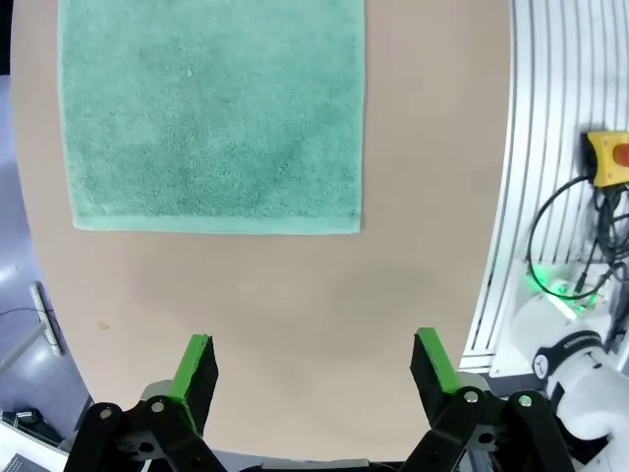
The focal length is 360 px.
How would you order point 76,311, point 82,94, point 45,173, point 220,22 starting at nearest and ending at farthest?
1. point 220,22
2. point 82,94
3. point 45,173
4. point 76,311

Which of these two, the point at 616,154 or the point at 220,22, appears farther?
the point at 616,154

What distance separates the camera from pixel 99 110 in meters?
0.326

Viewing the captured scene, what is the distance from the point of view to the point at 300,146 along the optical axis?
13.06 inches

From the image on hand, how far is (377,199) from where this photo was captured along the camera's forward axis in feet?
1.143

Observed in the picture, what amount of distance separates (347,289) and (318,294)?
32mm

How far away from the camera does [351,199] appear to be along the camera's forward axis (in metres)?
0.349

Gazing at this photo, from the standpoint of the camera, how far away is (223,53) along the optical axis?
0.301m

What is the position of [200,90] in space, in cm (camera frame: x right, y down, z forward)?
(-11.1, -14.8, 31.6)

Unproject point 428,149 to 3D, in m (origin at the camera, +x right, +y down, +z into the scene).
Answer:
(0.112, -0.089, 0.325)

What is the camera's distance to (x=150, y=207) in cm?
36.7

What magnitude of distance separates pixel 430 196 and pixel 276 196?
154 millimetres

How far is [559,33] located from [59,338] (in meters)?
2.441

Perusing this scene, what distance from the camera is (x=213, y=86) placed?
31.3cm

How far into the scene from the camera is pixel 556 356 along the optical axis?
0.413 meters

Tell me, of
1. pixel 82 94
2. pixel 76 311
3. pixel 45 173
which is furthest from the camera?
pixel 76 311

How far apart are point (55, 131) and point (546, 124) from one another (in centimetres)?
66.3

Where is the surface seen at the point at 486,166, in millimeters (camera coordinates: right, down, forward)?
(173, -76, 325)

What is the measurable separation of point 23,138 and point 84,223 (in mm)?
155

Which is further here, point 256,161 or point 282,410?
point 282,410

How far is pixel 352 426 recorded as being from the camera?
0.481 meters

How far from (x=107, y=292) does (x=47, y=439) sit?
2.897 m
